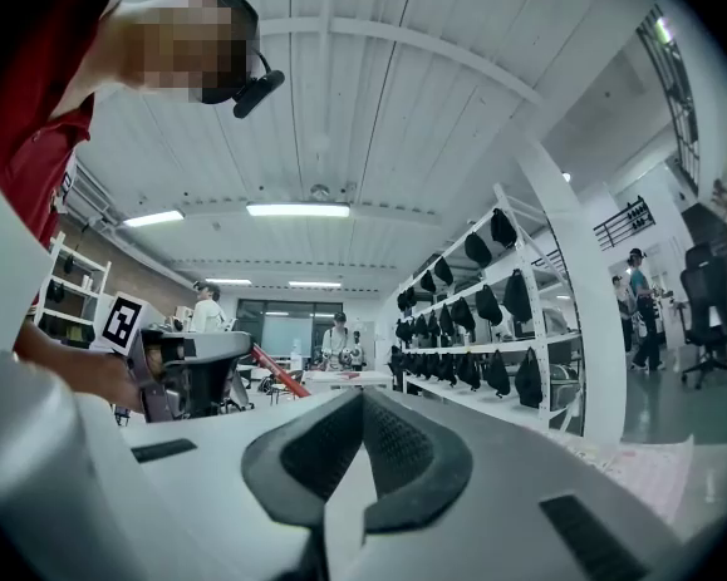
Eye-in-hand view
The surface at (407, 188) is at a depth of 7.2 feet.
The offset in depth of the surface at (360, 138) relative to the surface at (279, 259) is -7.7 feet.
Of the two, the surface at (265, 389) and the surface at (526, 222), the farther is the surface at (265, 389).
